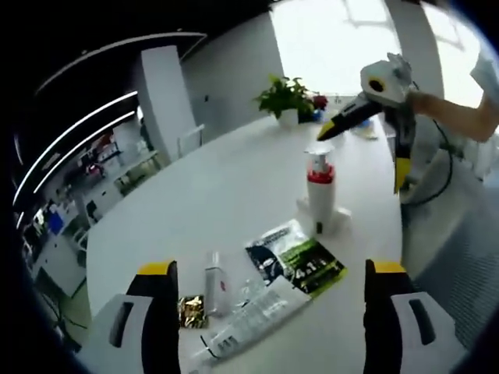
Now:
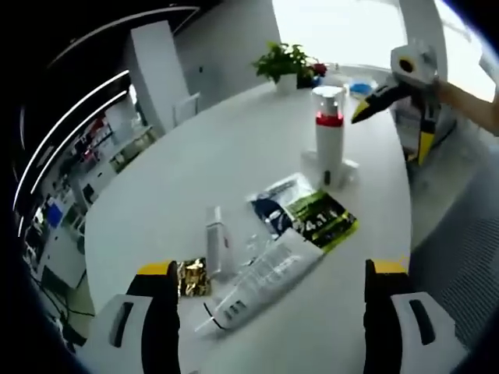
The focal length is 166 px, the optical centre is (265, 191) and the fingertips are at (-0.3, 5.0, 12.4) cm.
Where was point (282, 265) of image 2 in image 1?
[270, 309]
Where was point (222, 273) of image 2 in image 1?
[217, 312]
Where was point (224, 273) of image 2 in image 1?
[219, 313]
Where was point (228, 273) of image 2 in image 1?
[223, 312]
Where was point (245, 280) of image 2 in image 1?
[238, 320]
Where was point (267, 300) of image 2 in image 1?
[257, 337]
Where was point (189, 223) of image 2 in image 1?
[190, 262]
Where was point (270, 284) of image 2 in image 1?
[259, 324]
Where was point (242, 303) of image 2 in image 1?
[234, 338]
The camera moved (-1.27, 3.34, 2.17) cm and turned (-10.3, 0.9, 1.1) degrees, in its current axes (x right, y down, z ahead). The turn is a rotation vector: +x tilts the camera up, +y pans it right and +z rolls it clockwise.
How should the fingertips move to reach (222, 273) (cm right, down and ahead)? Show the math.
In image 1: (217, 312)
Lens distortion: too large to triangulate
Estimated depth ~ 18.9 cm
Right of the camera ~ -5.6 cm
Down from the camera ~ 10.4 cm
From the fingertips = (right, down, depth) - fingertips = (-5.6, 10.4, 18.9) - (-0.3, 5.0, 12.4) = (-5.3, 5.4, 6.5) cm
If I closed now, would that point be between the fingertips? no
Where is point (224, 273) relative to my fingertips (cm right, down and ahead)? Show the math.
In image 1: (219, 313)
Lens distortion: too large to triangulate
Estimated depth ~ 19.2 cm
Right of the camera ~ -5.3 cm
Down from the camera ~ 10.7 cm
From the fingertips = (right, down, depth) - fingertips = (-5.3, 10.7, 19.2) - (-0.3, 5.0, 12.4) = (-5.0, 5.7, 6.8) cm
If I closed now, would that point be between the fingertips? no
